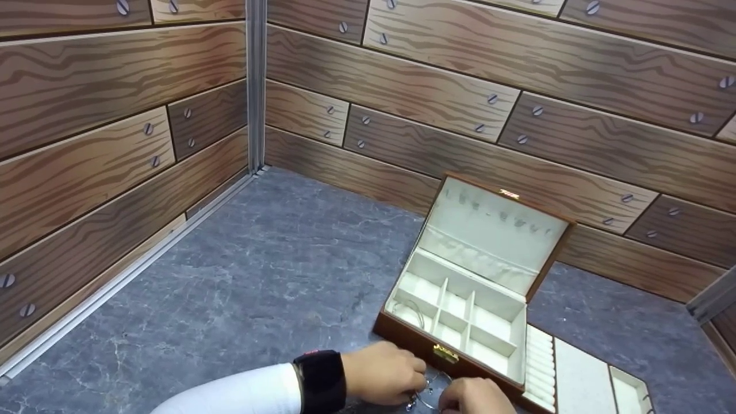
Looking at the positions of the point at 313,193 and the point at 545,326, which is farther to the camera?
the point at 313,193

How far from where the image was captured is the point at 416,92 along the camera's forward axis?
0.706m

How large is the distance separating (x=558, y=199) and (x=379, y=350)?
58.5 centimetres

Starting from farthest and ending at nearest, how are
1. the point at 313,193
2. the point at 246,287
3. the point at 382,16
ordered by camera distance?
1. the point at 313,193
2. the point at 382,16
3. the point at 246,287

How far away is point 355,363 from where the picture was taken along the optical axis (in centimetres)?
38.9

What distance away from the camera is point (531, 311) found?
639 millimetres

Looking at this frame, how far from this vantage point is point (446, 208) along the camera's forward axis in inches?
23.93

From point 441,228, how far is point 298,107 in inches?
18.62

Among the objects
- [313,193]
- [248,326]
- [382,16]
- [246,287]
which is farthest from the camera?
[313,193]

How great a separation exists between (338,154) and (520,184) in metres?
0.459

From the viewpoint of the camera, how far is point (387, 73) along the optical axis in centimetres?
70.5

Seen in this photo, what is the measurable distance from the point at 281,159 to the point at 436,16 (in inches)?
21.34

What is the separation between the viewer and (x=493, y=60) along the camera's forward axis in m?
0.629

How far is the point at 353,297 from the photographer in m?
0.586

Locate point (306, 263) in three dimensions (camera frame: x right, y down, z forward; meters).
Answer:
(-0.101, 0.127, 0.631)

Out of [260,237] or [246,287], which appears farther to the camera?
[260,237]

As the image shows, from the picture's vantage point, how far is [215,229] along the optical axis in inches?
26.11

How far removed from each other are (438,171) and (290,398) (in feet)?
1.955

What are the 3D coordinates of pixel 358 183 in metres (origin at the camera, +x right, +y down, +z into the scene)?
(0.007, -0.046, 0.864)

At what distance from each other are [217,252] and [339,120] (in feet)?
1.388

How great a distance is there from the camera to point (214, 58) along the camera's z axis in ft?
2.135

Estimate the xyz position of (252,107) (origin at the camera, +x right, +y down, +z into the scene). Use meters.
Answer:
(-0.271, -0.243, 0.818)

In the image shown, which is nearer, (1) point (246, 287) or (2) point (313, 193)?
(1) point (246, 287)
